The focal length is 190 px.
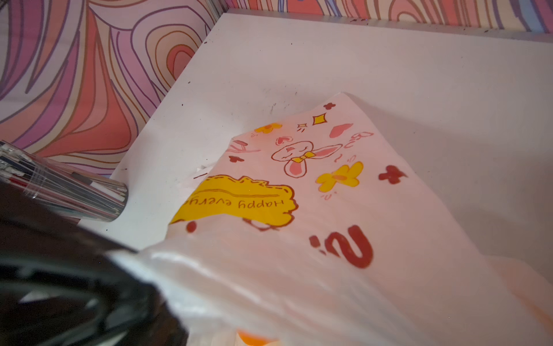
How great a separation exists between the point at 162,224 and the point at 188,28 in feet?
1.62

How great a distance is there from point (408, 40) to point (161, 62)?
56.0 cm

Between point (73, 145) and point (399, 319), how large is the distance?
63.4 cm

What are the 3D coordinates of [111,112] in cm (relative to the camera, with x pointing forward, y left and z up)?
(47.7, 38.3, 13.8)

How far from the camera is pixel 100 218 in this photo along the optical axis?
0.40 m

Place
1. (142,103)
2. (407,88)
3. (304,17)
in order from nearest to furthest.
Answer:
(407,88), (304,17), (142,103)

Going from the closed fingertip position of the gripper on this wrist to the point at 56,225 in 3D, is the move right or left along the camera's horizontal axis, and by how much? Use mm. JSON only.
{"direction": "left", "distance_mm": 66}

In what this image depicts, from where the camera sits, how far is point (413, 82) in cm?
29.4

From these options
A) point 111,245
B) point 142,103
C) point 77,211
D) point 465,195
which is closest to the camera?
point 111,245

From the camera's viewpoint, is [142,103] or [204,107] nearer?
[204,107]

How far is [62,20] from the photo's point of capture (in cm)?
36.2

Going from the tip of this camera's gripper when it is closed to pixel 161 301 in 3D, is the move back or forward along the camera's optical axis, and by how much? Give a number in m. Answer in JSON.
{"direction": "back", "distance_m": 0.026}

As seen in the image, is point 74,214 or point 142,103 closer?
point 74,214

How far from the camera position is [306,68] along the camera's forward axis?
376mm

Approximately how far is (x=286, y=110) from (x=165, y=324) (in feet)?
1.11

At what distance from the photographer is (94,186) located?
1.213ft

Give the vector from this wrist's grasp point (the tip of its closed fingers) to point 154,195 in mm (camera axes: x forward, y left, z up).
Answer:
(307, 234, 7)

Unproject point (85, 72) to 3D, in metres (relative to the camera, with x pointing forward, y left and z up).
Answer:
(0.414, 0.388, 0.200)

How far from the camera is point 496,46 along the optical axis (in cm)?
27.1

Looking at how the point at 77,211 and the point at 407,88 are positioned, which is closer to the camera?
the point at 407,88

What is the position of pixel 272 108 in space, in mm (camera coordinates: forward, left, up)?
(372, -9, 114)

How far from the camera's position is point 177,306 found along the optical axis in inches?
2.87

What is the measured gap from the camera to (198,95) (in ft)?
1.51

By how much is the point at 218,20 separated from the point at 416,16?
46.5 centimetres

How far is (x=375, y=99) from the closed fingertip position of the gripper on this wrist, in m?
0.31

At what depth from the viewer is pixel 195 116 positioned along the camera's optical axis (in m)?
0.44

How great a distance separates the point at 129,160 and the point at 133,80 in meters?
0.19
